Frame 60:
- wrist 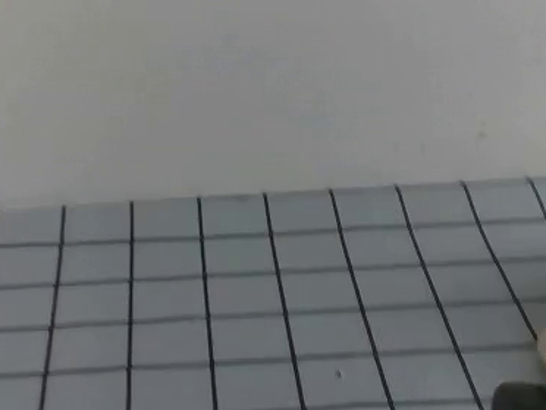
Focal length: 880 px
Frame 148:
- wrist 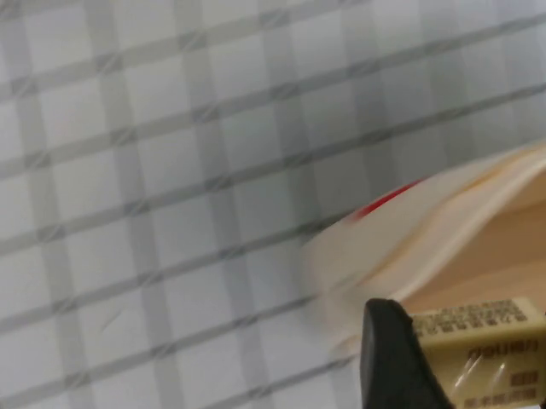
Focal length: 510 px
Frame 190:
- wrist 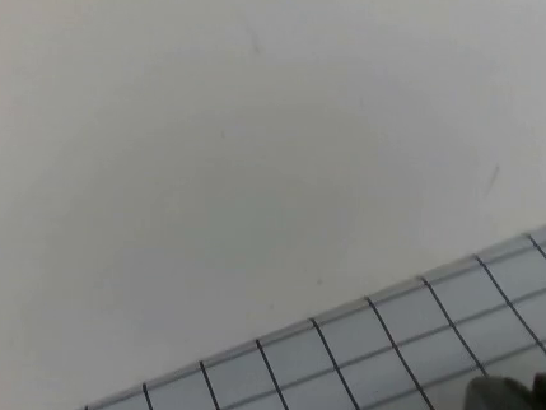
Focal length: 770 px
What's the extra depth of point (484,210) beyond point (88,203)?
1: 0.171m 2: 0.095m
1
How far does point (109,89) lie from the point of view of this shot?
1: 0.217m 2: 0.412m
2
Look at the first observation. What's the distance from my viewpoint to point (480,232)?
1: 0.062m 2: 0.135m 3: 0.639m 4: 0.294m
3
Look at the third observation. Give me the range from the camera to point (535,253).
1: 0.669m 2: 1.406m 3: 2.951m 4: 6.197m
1
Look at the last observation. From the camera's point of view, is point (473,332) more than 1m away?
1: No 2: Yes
1
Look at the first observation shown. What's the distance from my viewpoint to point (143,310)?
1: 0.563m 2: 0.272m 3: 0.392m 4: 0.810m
1
